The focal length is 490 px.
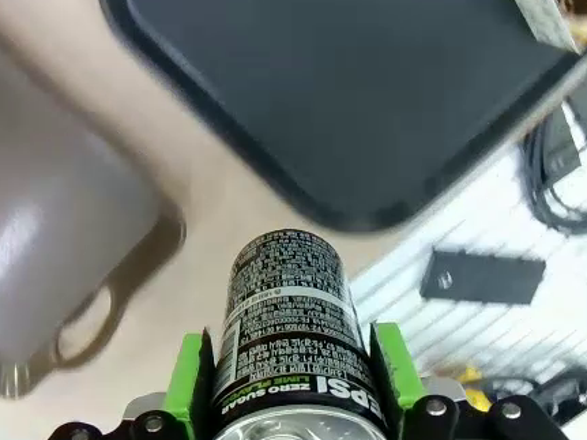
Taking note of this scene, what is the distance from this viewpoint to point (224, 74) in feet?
0.965

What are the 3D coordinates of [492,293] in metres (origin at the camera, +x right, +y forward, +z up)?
(0.238, 0.555, -0.089)

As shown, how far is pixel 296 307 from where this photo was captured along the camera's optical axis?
0.143 meters

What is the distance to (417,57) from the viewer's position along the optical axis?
29.5cm

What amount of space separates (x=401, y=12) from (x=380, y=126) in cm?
7.5

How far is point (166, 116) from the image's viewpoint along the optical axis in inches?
12.03

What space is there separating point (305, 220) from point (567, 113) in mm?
324

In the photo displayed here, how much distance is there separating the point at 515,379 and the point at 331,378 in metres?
0.643

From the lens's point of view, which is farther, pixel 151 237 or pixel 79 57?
pixel 151 237

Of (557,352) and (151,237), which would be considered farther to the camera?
(557,352)

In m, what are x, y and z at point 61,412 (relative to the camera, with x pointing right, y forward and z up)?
(-0.233, 0.438, -0.198)

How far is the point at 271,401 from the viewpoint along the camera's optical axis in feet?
0.350

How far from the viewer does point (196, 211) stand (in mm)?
338

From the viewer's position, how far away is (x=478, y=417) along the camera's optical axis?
4.00 inches

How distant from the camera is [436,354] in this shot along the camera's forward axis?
61.4 cm

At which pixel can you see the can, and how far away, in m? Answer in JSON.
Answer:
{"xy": [286, 328], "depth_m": 0.132}

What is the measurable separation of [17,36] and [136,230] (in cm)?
16.1

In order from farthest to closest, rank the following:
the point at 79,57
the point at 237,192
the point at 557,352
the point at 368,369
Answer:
the point at 557,352 > the point at 237,192 > the point at 79,57 > the point at 368,369
